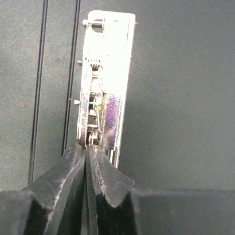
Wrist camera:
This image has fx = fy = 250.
Which is closer to the camera if you compare point [234, 185] and the metal clip at [105, 78]?

the metal clip at [105, 78]

Find the distance between point [44, 129] and the metal clip at [105, 78]. Answer in centimetres.

around 5.0 centimetres

What distance separates point [107, 66] from the camera? Answer in centimetres.

around 15.1 centimetres

